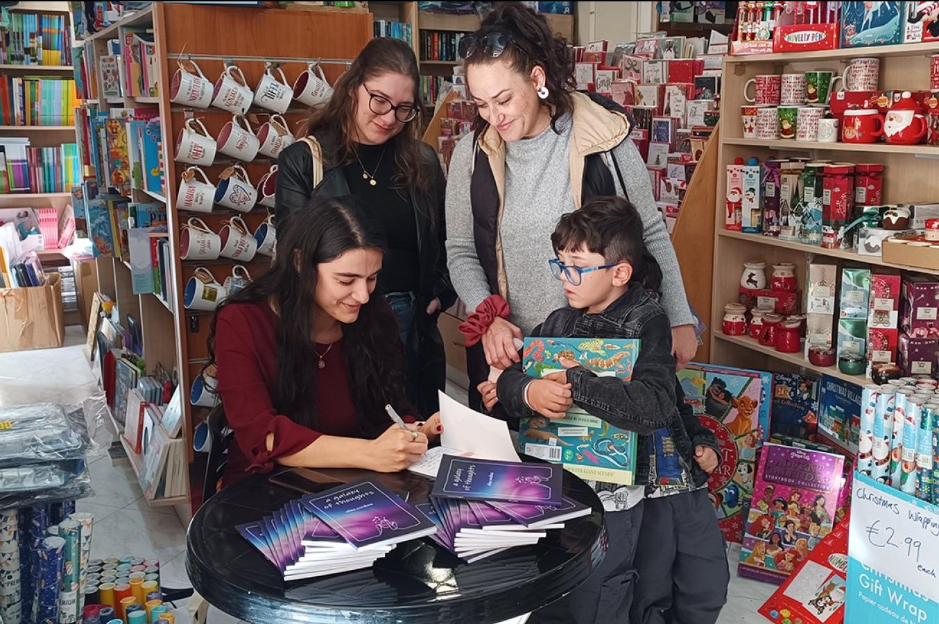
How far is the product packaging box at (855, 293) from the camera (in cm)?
296.1
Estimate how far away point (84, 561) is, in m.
1.733
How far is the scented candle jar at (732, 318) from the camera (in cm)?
344.3
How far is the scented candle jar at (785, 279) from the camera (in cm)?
335.5
